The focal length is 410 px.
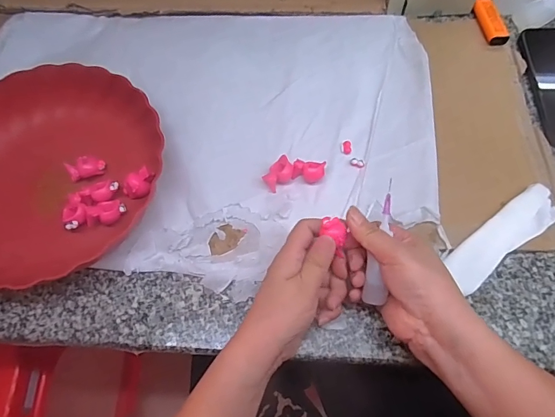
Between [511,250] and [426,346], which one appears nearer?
[426,346]

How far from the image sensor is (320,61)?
48.3 cm

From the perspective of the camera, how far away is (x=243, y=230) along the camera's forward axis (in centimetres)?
40.6

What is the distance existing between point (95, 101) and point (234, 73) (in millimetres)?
160

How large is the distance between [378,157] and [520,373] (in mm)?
229

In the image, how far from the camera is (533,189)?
403 millimetres

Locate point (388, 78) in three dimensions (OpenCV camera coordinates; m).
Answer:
(0.127, -0.149, 0.466)

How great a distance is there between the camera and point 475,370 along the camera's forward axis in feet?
0.97

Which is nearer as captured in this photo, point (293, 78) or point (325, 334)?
point (325, 334)

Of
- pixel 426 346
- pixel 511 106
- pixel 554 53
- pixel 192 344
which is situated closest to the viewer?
pixel 426 346

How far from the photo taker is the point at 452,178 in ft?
1.36

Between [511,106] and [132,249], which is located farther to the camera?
[511,106]

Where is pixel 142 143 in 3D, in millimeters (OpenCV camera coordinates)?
(-139, -67, 417)

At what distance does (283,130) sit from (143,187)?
0.530ft

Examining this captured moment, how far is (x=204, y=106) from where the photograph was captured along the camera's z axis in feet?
1.50

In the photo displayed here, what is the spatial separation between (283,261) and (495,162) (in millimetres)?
260

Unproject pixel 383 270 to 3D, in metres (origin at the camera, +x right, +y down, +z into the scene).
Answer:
(0.085, 0.049, 0.324)

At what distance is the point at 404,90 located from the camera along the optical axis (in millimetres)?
458

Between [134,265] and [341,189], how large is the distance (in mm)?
219

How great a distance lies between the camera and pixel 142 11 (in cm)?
52.3

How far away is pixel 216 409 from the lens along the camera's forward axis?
0.31 m

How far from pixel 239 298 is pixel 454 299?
0.615ft

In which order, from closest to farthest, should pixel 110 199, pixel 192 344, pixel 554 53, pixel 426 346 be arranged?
pixel 426 346, pixel 192 344, pixel 110 199, pixel 554 53
